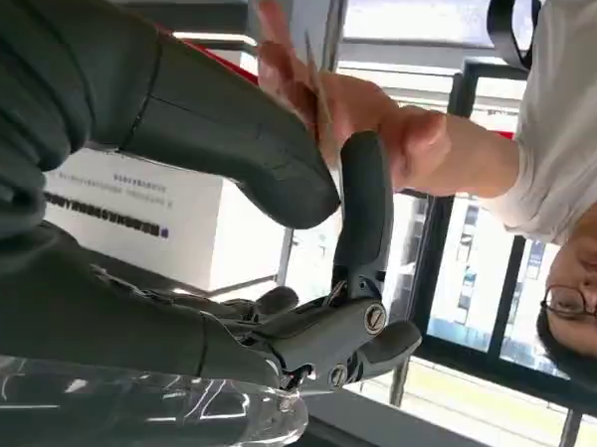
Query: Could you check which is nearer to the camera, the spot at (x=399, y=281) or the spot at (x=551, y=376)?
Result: The spot at (x=551, y=376) is closer.
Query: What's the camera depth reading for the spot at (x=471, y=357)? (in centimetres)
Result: Around 316 cm.
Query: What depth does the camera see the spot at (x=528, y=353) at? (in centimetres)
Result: Roughly 305 cm.
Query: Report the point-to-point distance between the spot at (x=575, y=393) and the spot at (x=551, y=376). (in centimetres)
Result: Close to 17 cm.
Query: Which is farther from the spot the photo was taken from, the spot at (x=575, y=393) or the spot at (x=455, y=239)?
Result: Looks like the spot at (x=455, y=239).
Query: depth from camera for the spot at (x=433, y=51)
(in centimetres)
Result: Roughly 309 cm from the viewpoint.
